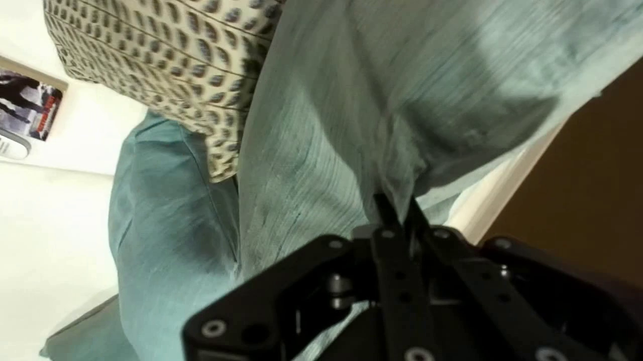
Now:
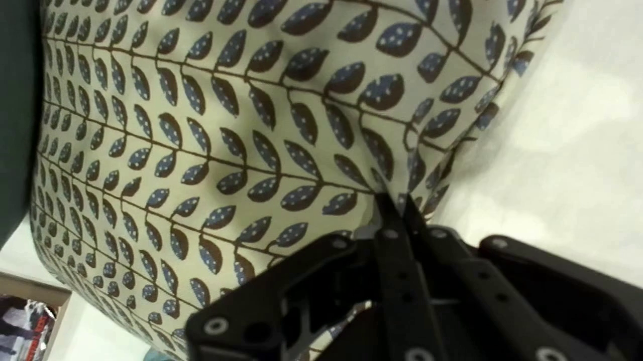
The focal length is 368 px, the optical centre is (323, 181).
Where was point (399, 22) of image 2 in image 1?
out of view
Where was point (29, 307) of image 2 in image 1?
[41, 87]
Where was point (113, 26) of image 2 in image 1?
out of view
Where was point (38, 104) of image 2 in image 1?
out of view
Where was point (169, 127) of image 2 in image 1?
out of view
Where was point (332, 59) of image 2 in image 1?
out of view
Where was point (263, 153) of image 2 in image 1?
out of view
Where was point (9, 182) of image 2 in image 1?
out of view
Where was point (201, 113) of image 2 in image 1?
out of view
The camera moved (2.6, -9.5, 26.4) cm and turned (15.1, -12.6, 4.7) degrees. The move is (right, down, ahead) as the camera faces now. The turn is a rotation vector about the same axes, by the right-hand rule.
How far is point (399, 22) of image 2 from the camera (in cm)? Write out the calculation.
In image 1: out of view, so can't triangulate
Estimated depth ≈ 14.7 cm
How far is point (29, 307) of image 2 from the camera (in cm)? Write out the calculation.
In image 1: (41, 87)
Lens distortion: small
With the camera's turn undone = (41, 87) rotated by (-15.1, 12.6, -4.7) degrees = (155, 208)
Shift in x = 155 − 29 = 126 px
Pixels from centre = 155 − 323 = -168 px
Depth = (focal length × move right − pixels from centre × move ahead) ÷ shift = (368 × 2.6 − (-168) × 26.4) ÷ 126 = (956.8 − (-4435.2)) ÷ 126 = 5392 ÷ 126 = 42.8 cm
